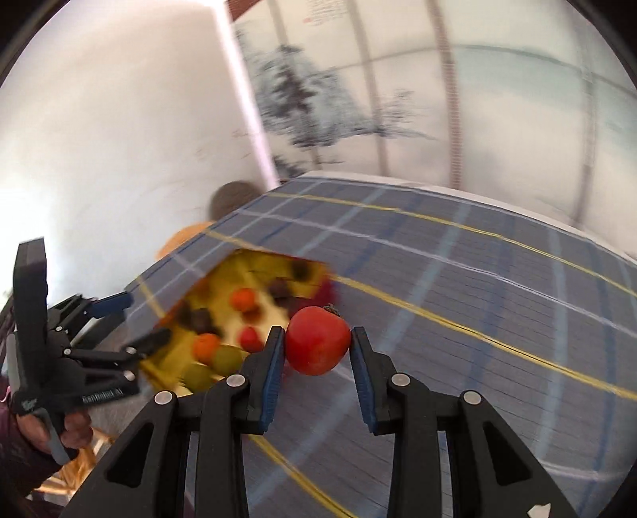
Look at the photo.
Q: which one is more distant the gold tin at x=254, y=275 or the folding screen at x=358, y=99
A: folding screen
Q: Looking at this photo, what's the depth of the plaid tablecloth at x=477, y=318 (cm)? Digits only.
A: 24.2
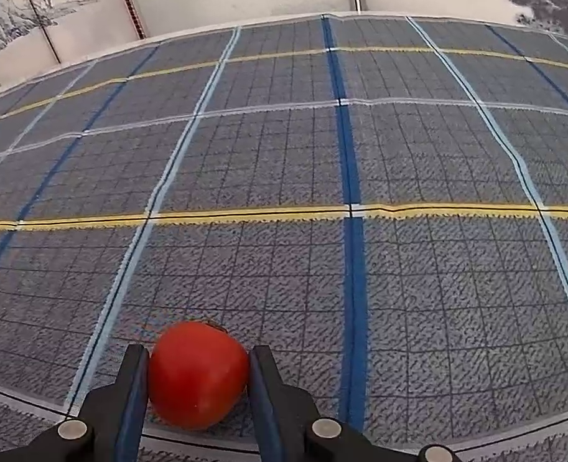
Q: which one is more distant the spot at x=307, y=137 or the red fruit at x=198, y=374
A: spot at x=307, y=137
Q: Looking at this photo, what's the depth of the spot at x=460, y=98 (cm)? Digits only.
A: 25.4
